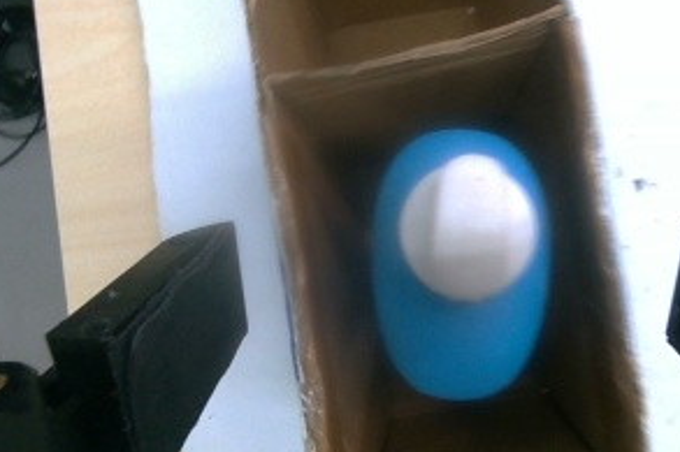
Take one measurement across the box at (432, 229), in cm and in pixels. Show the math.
Actual size ≈ 9.5 cm
Edge pixels: (284, 250), (601, 206)
Apparent size = √((601 − 284)² + (250 − 206)²) = 320 px
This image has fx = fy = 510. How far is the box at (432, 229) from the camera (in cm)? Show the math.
Distance from the camera = focal length × actual size ÷ apparent size = 510 × 9.5 ÷ 320 = 15.1 cm
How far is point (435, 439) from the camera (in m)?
0.245
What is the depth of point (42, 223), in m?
1.015
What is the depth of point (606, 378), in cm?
15.8
